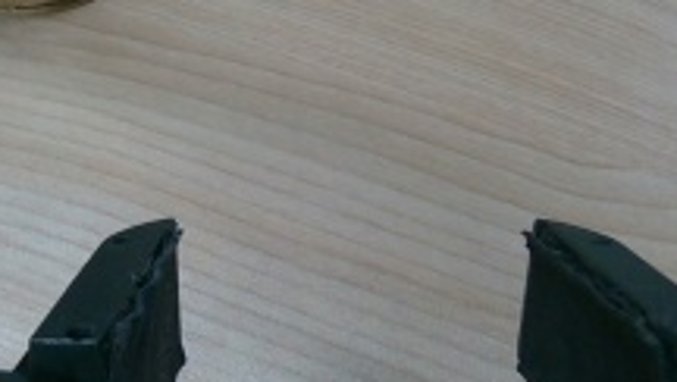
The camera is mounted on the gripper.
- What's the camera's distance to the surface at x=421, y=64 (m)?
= 0.191
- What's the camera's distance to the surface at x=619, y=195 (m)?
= 0.168
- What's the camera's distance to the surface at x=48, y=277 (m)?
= 0.146
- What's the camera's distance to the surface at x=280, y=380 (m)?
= 0.136
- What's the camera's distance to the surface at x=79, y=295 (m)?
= 0.076
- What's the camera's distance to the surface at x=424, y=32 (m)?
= 0.198
